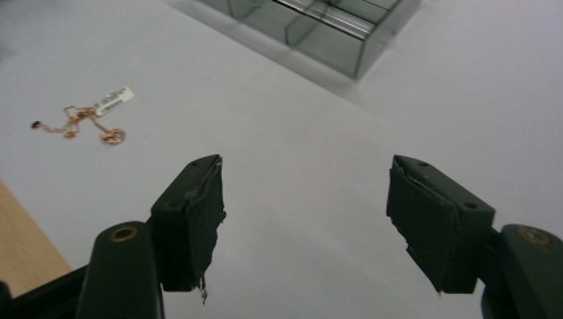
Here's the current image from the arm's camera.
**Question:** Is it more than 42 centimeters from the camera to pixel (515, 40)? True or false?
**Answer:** False.

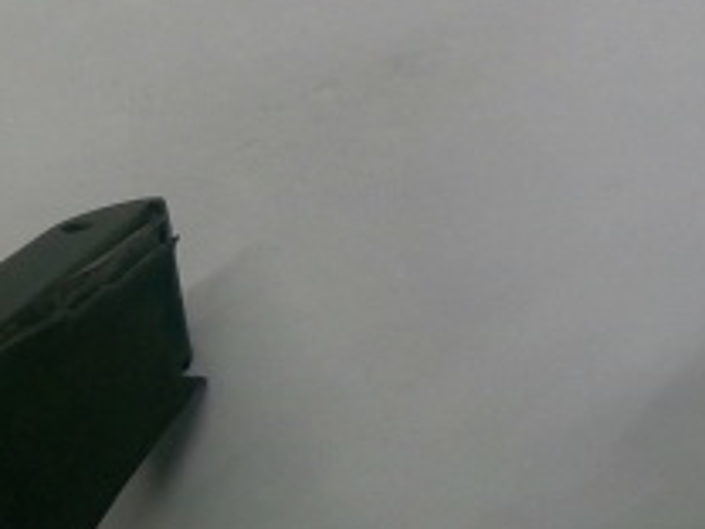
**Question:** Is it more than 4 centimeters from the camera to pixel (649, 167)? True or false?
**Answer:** True.

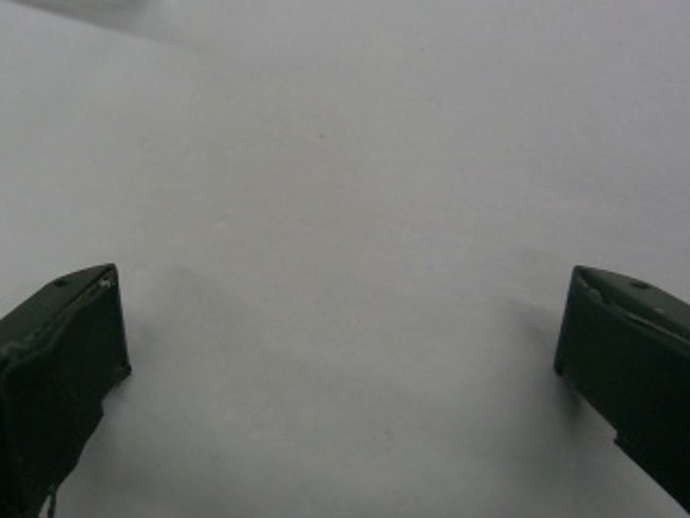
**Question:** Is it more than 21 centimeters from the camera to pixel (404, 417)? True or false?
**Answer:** False.

